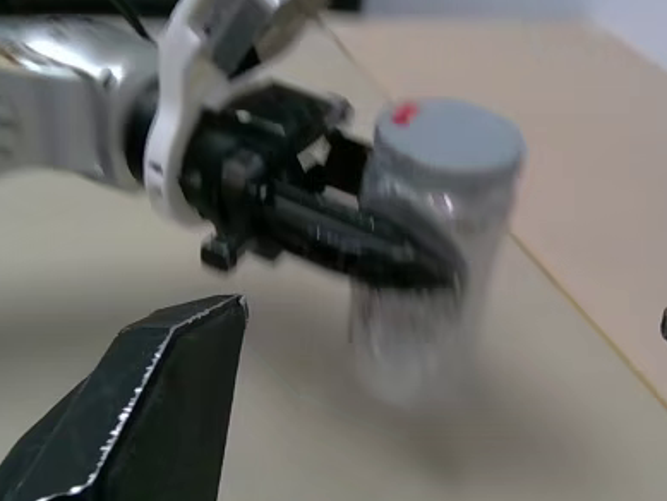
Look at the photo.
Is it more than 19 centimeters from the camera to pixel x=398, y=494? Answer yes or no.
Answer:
Yes
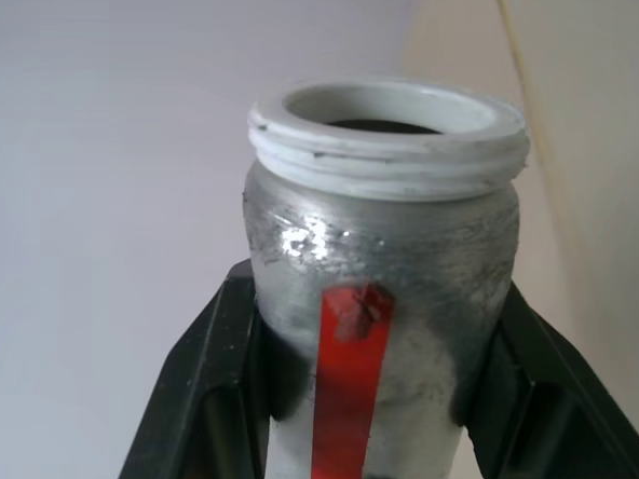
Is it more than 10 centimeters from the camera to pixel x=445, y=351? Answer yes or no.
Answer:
No
